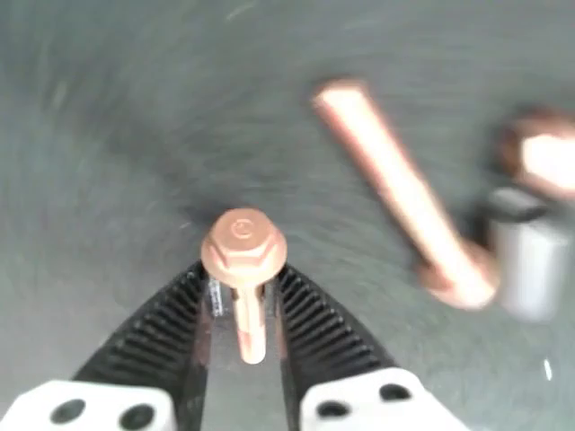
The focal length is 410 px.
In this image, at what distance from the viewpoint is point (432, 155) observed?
102mm

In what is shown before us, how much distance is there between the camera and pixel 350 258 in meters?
0.127

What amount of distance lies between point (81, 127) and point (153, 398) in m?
0.071

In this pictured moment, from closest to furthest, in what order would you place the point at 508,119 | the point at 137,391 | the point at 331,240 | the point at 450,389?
the point at 137,391 → the point at 508,119 → the point at 331,240 → the point at 450,389

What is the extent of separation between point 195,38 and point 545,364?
16.4 centimetres

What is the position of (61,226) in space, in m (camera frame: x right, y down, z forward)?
(-0.070, 0.005, 0.132)

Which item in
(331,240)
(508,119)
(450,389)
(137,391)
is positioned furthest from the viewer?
(450,389)

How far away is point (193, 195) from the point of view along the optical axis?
4.63 inches

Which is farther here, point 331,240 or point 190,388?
point 331,240

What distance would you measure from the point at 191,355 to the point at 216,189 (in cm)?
4.6

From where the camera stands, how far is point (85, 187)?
4.72 inches

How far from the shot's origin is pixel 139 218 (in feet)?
0.412

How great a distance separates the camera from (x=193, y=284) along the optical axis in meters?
0.111

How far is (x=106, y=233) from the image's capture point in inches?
5.16

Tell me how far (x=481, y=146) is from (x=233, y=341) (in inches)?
4.52

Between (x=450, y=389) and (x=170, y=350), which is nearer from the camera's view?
(x=170, y=350)

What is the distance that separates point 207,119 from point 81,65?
0.031 metres

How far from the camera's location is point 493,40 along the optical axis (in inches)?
3.29

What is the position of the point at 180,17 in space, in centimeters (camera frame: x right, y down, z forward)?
(-2.1, -4.1, 8.7)

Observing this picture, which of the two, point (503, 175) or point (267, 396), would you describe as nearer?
point (503, 175)

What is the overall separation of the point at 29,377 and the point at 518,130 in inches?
9.09

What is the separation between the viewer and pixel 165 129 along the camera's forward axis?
0.344 feet

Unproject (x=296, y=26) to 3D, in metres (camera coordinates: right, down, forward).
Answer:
(0.004, -0.038, 0.086)
